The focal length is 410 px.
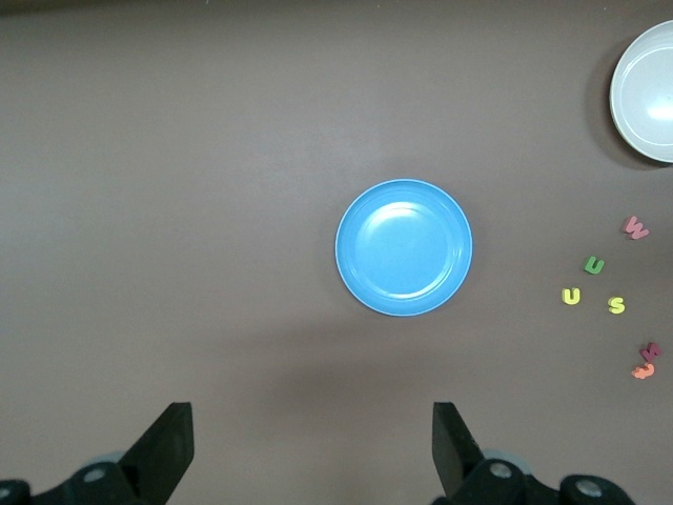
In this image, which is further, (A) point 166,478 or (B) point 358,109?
(B) point 358,109

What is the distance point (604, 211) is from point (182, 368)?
682 mm

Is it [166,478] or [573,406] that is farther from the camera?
[573,406]

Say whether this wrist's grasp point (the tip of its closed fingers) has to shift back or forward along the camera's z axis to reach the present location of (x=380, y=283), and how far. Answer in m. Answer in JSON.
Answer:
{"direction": "forward", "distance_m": 0.442}

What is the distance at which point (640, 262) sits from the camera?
24.15 inches

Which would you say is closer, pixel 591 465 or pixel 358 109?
pixel 358 109

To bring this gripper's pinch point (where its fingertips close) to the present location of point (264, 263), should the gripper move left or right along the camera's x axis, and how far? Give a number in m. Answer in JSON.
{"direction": "left", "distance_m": 0.102}

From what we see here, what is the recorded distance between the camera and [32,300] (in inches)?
24.16

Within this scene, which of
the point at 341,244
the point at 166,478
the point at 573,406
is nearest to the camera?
the point at 166,478

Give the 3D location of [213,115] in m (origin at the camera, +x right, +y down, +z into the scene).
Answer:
(-0.184, -0.208, 0.594)

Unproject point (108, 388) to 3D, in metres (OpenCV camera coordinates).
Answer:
(-0.357, 0.203, 0.625)

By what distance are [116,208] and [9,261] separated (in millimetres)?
182

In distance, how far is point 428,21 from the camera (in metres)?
0.586

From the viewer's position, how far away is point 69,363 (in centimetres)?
62.1

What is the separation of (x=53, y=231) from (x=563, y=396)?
0.818m

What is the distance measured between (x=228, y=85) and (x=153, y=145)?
0.466 ft

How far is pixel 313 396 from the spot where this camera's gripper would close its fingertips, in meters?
0.488

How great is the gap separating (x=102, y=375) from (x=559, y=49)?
0.841m

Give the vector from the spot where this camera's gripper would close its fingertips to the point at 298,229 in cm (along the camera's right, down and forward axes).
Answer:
(-5.2, -10.3, 44.3)

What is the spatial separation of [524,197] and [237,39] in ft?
1.577

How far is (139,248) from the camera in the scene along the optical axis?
1.996 feet

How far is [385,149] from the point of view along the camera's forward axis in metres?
0.599

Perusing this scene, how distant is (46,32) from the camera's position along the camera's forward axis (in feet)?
1.918

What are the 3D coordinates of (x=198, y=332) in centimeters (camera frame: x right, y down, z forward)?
(-21.5, 11.5, 61.9)

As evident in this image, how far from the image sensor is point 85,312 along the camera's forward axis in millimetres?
615

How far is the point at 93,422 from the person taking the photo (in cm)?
62.9

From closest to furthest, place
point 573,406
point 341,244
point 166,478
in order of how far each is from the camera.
point 166,478, point 341,244, point 573,406
